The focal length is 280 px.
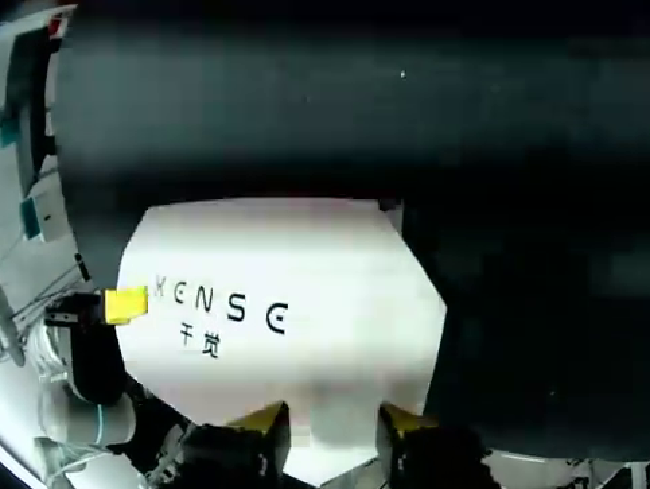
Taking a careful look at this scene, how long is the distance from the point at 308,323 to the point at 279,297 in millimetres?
21

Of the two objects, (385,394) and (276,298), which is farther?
(276,298)

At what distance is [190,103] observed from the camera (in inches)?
7.72

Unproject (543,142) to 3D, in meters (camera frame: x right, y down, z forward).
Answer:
(0.110, -0.060, 0.107)

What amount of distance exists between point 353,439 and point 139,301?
185 millimetres

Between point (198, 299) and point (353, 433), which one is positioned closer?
point (353, 433)

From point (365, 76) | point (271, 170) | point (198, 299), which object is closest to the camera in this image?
point (365, 76)

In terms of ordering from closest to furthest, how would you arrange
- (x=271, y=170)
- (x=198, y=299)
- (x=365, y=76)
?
(x=365, y=76), (x=198, y=299), (x=271, y=170)

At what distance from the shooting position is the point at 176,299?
173 millimetres

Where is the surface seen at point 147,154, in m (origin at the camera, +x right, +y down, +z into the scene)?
(-0.182, -0.103, 0.242)

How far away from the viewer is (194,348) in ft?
0.530

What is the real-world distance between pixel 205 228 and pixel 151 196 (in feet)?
0.476

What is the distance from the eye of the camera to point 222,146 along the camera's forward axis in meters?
0.197

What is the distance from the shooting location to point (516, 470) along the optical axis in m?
1.052

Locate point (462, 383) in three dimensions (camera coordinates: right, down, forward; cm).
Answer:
(10.5, 10.1, 17.6)

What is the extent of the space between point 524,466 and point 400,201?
2.011 meters

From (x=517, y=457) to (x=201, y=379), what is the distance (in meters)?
1.883

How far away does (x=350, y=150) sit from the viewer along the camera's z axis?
0.159 m

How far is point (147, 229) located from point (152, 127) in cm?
10.9

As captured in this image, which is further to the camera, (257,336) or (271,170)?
(271,170)

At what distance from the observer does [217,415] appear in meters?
0.150

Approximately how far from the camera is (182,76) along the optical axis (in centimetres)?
18.9

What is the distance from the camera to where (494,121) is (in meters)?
0.117
